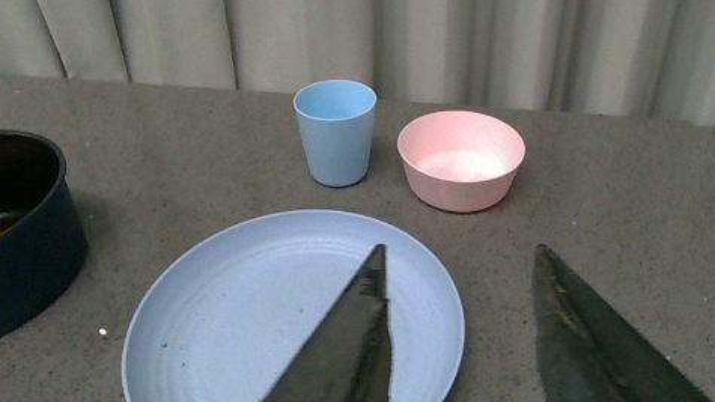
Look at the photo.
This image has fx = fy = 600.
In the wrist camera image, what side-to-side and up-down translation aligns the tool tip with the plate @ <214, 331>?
Shift 136 mm to the left and 263 mm down.
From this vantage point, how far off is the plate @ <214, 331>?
Roughly 415 mm from the viewpoint.
